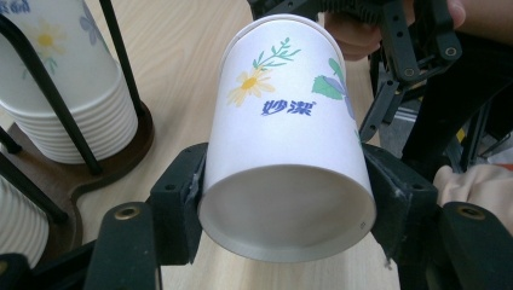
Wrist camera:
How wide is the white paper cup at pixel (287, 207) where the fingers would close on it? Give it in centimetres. ~4.7 cm
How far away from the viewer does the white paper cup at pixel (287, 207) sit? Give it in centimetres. ~7.7 cm
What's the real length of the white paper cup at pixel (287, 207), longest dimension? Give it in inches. ~3.5 in
